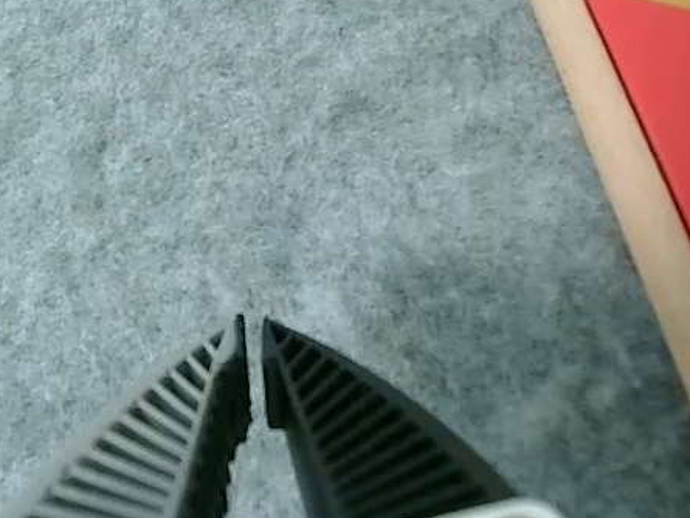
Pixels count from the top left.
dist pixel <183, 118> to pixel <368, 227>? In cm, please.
Best guess: 7.6cm.

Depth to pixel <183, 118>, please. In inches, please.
The depth is 8.4in.

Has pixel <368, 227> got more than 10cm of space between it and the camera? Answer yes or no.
yes

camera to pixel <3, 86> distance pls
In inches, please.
Roughly 10.2in.

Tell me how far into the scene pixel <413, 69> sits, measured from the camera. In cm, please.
Roughly 18.5cm.

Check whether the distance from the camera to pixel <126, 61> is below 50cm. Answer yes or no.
yes

